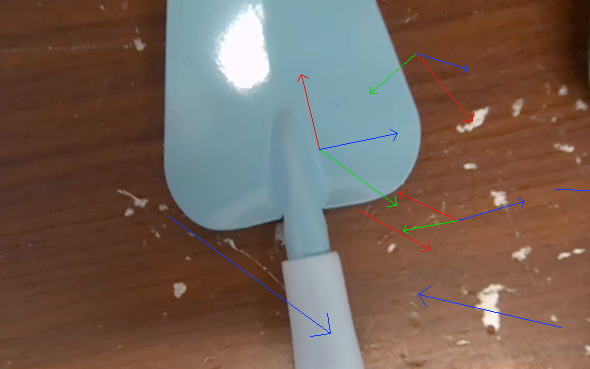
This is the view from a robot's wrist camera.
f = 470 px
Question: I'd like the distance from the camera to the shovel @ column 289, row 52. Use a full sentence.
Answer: The camera sees the shovel @ column 289, row 52 at a depth of 13.5cm.

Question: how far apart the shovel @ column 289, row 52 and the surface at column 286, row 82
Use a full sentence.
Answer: The direct distance between the shovel @ column 289, row 52 and the surface at column 286, row 82 works out to 0.8cm.

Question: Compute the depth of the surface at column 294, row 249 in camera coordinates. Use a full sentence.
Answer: The distance from the camera to the surface at column 294, row 249 is 13.8cm.

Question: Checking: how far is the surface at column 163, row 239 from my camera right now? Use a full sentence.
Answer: The surface at column 163, row 239 sits 14.6cm from the camera.

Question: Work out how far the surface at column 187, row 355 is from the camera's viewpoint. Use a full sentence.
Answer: The surface at column 187, row 355 sits 14.9cm from the camera.

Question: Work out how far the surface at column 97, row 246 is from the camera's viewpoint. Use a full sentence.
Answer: Looking through the camera, the surface at column 97, row 246 is about 14.5cm away.

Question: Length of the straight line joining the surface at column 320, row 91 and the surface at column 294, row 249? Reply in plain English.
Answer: Straight-line distance, the surface at column 320, row 91 to the surface at column 294, row 249: 4.4cm.

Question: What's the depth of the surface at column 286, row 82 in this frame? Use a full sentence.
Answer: The camera is separated from the surface at column 286, row 82 by 13.7cm.

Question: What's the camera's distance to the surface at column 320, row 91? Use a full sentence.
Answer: The distance between the lens and the surface at column 320, row 91 is 13.8cm.

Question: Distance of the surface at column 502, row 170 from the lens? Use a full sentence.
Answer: In camera coordinates, the surface at column 502, row 170 has a depth of 15.1cm.

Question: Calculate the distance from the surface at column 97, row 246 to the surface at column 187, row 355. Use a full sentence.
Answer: The distance from the surface at column 97, row 246 to the surface at column 187, row 355 is 4.4cm.

